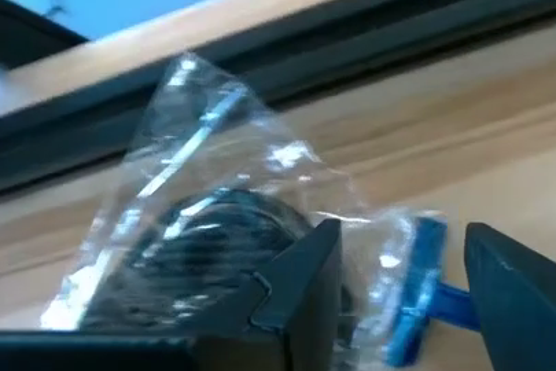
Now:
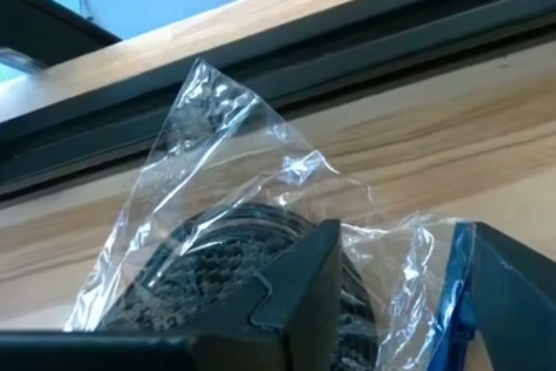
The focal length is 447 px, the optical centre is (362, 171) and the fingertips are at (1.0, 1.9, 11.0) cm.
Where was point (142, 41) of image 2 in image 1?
[112, 43]
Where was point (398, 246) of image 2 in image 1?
[378, 235]
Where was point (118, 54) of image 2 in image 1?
[89, 55]
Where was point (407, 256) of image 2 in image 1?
[384, 244]
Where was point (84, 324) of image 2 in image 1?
[66, 314]
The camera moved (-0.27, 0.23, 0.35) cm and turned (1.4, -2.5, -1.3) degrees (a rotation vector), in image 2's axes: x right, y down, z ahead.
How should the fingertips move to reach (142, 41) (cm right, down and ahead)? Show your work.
Match in image 1: (112, 43)
Lens distortion: small
Without the rotation = (112, 43) rotated by (-1.4, 2.5, 1.3) degrees = (141, 52)
Shift in y = 52 - 41 = 11 px
Pixels from centre = 52 - 171 = -119 px
Depth = (focal length × move down - pixels from centre × move ahead) / shift = (447 × 0.23 - (-119) × 0.35) / 11 = (102.81 - (-41.65)) / 11 = 144.46 / 11 = 13.1 cm
Right of the camera = (x - centre x) × depth / focal length = (142 - 362) × 13.1 / 447 = -6.4 cm
Down from the camera = (y - centre y) × depth / focal length = (41 - 171) × 13.1 / 447 = -3.8 cm
Offset = (right, down, depth) - fingertips = (-6.4, -3.8, 13.1) - (1.0, 1.9, 11.0) = (-7.4, -5.7, 2.1) cm
Is that point where the fingertips would close? no
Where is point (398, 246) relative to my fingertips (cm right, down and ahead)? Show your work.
Match in image 1: (378, 235)
Lens distortion: small
Without the rotation = (378, 235) rotated by (-1.4, 2.5, 1.3) degrees = (396, 247)
Shift in x = 396 - 398 = -2 px, too small to triangulate
Depth ≈ 12.1 cm
Right of the camera = (x - centre x) × depth / focal length = (398 - 362) × 12.1 / 447 = 1.0 cm
Down from the camera = (y - centre y) × depth / focal length = (246 - 171) × 12.1 / 447 = 2.0 cm
Offset = (right, down, depth) - fingertips = (1.0, 2.0, 12.1) - (1.0, 1.9, 11.0) = (0.0, 0.1, 1.1) cm
Is that point where the fingertips would close? maybe
